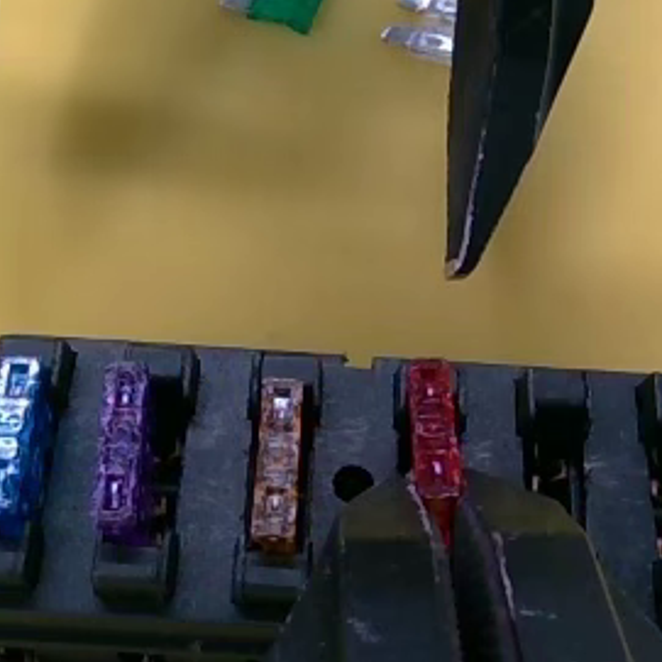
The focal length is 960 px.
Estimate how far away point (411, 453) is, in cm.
11.3
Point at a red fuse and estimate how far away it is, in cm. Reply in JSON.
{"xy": [431, 379], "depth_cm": 11.1}
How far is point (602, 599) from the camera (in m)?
0.07
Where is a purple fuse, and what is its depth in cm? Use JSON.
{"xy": [125, 379], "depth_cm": 11.0}
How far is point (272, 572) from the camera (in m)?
0.10
